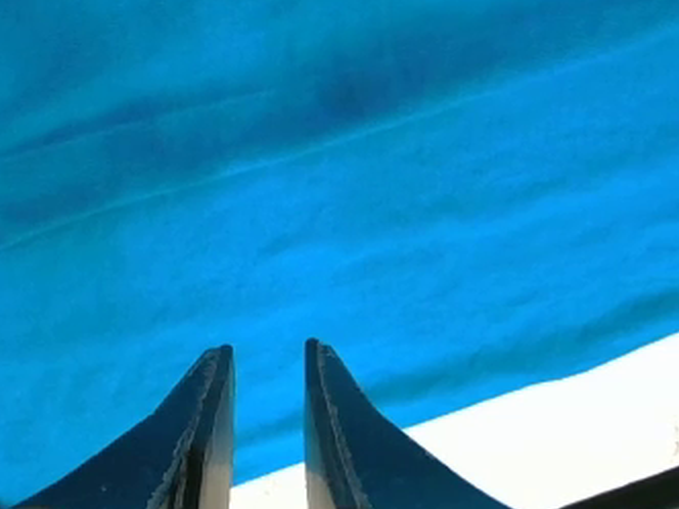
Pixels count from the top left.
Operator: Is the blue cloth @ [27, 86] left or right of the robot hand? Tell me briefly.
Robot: That's left.
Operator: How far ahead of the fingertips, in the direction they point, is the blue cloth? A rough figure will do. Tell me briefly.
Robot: Estimated 0.04 m.
